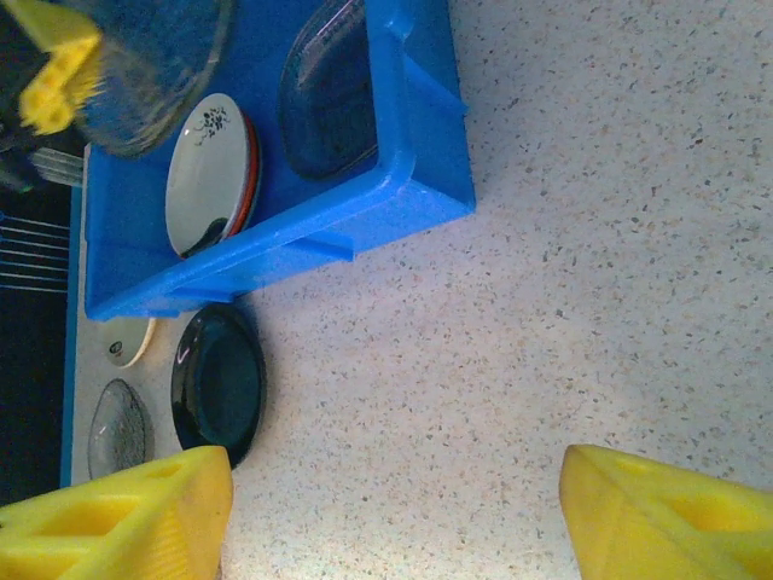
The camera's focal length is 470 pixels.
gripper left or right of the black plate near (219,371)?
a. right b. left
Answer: a
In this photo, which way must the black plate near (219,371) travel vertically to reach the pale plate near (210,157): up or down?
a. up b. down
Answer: a
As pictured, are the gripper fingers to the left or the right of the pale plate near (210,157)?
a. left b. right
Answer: b
